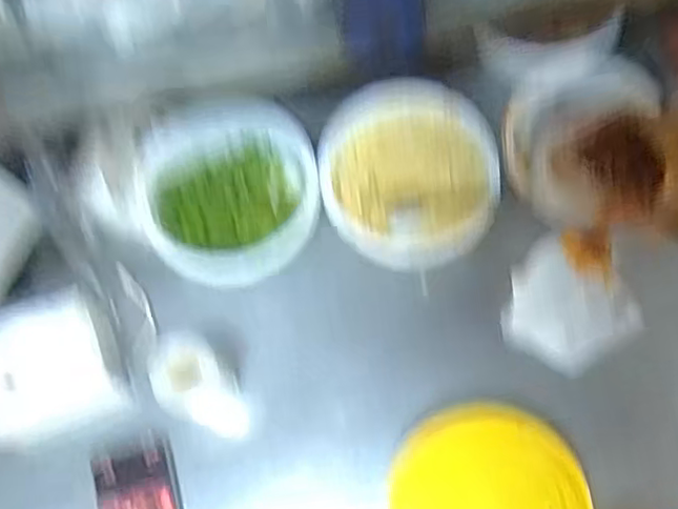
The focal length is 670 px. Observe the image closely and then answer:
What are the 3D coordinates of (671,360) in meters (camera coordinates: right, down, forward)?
(0.319, 0.101, 0.615)

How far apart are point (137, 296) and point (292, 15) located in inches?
12.90

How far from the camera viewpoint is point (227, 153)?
2.343ft

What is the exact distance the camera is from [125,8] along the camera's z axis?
502 millimetres

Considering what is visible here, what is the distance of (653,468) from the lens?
0.581m

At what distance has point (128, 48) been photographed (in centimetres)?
51.2

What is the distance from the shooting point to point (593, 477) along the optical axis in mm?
589

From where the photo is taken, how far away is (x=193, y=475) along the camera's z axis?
2.067ft

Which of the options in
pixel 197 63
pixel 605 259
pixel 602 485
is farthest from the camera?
pixel 605 259

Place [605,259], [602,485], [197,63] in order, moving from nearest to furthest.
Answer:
[197,63] → [602,485] → [605,259]

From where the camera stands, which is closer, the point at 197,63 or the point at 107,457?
the point at 197,63

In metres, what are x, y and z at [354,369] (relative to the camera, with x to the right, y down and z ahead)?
(0.015, 0.111, 0.644)

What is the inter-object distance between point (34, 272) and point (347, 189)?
0.319m

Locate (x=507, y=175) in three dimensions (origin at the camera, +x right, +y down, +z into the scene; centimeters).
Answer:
(16.8, -7.9, 66.2)

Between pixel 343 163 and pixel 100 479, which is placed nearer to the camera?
pixel 100 479

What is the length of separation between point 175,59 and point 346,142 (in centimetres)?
21.5

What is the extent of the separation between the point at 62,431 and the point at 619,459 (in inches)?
20.10

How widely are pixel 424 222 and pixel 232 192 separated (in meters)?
0.197

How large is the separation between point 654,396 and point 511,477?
181 millimetres

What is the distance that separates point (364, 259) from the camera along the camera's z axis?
2.139ft

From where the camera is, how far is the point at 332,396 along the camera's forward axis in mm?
642

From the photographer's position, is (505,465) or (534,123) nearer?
(505,465)

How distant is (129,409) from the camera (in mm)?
635
